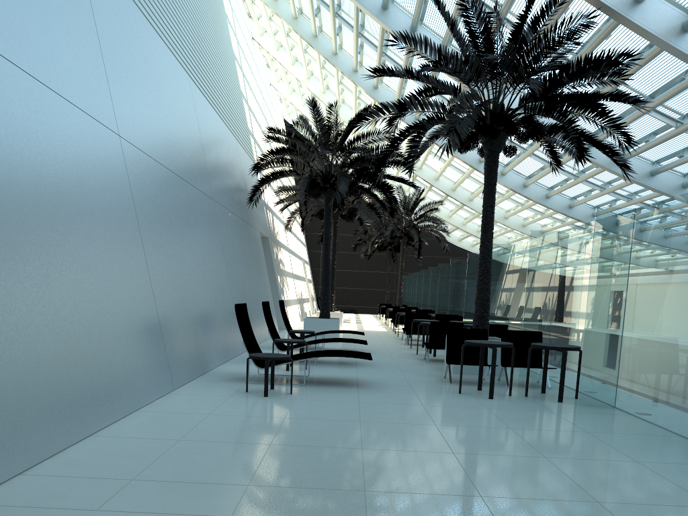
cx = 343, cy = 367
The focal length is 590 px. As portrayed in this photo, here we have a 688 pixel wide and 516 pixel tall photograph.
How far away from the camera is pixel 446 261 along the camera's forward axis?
1613 inches

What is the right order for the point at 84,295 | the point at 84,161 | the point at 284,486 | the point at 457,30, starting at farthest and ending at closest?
the point at 457,30, the point at 84,161, the point at 84,295, the point at 284,486

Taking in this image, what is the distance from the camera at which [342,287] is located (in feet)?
135

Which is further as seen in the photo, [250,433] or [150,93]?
[150,93]

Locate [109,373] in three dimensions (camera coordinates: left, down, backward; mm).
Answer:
(2353, 69, -5870)

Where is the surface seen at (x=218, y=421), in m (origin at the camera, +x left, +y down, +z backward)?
(1.30, 0.57, -6.07)

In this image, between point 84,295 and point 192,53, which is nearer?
point 84,295

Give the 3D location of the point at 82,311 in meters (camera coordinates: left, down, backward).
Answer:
(2.47, -0.52, -5.53)

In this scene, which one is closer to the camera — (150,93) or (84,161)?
(84,161)

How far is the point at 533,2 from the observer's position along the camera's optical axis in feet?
31.4

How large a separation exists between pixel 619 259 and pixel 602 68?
11.8 feet

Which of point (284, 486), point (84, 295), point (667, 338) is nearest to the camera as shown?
point (284, 486)

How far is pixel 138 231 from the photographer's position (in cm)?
745

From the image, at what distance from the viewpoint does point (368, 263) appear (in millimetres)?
41050

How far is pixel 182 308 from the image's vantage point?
8756mm

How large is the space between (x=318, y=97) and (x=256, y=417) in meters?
25.1

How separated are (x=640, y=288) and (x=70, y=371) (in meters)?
6.64

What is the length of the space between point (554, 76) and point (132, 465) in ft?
32.0

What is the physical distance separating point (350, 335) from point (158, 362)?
1237 cm

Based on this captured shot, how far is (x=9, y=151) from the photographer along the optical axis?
4736 mm

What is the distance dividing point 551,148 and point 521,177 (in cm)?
1057

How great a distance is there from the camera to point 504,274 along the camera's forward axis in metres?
13.4

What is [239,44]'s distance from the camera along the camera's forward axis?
2182 cm
